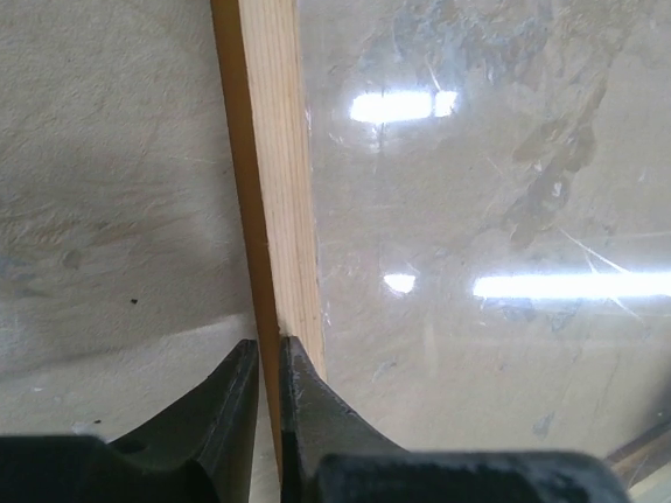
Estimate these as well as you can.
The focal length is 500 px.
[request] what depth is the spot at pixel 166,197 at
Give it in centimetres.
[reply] 13.6 centimeters
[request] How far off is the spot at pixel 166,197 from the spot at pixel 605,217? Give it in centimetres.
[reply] 20.2 centimeters
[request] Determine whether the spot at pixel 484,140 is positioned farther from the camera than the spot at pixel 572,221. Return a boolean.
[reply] false
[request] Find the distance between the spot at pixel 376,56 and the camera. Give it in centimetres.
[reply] 15.5 centimeters
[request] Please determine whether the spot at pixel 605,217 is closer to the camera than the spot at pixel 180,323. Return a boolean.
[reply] false
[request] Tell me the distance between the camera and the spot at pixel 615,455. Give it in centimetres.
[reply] 34.3 centimeters
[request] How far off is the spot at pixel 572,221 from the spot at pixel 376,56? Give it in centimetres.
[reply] 12.8 centimeters
